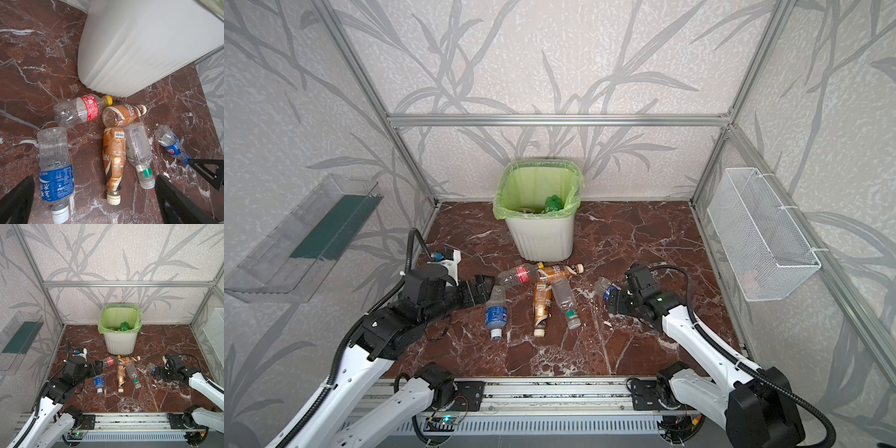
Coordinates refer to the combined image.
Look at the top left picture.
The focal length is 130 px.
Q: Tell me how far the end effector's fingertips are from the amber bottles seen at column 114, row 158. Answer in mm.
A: approx. 211 mm
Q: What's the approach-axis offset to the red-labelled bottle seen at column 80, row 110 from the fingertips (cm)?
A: approx. 19.9 cm
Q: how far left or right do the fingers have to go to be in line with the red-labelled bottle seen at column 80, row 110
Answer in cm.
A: 2.8 cm left
